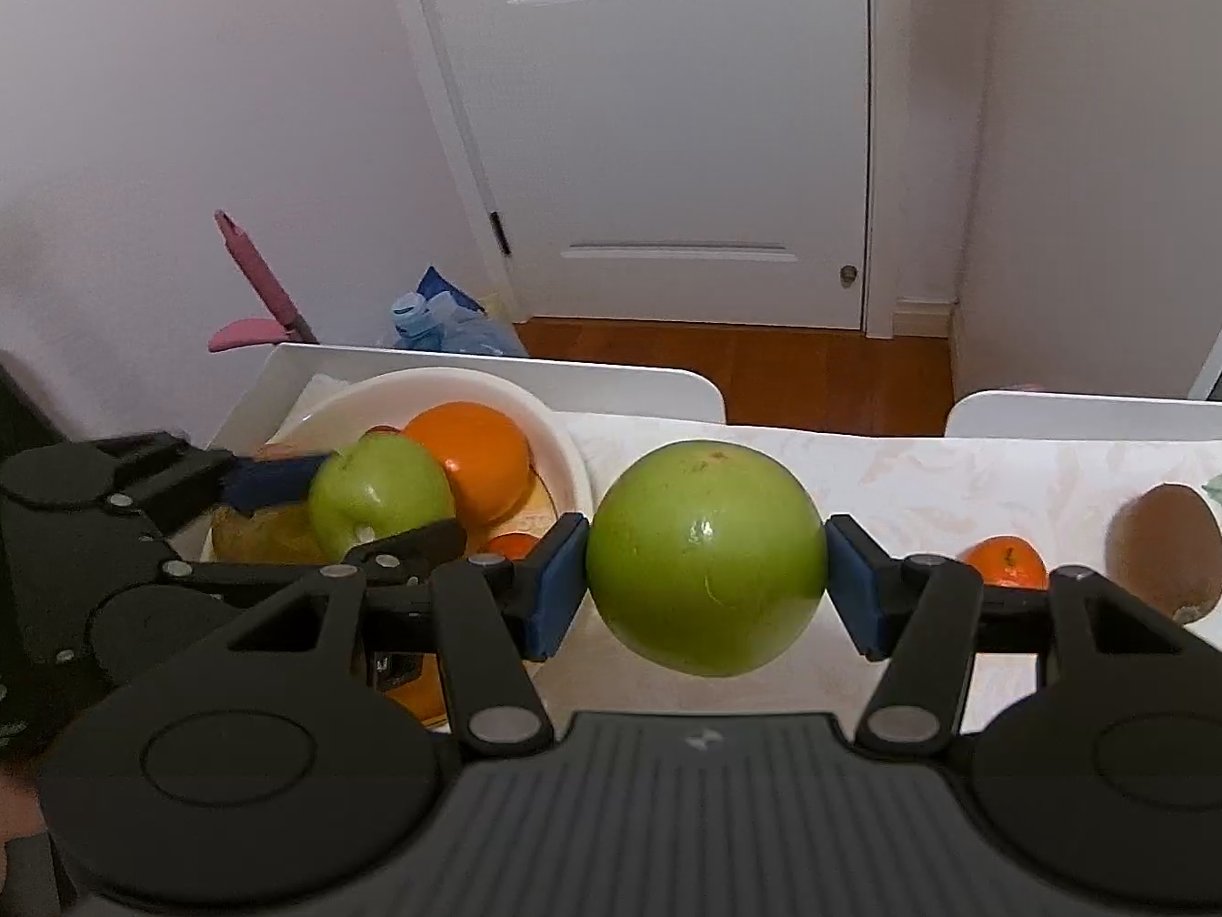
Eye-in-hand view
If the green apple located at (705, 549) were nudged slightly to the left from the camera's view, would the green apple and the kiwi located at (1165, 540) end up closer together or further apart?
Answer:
Further apart
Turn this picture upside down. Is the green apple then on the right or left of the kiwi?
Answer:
Right
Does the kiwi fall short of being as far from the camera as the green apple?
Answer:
No
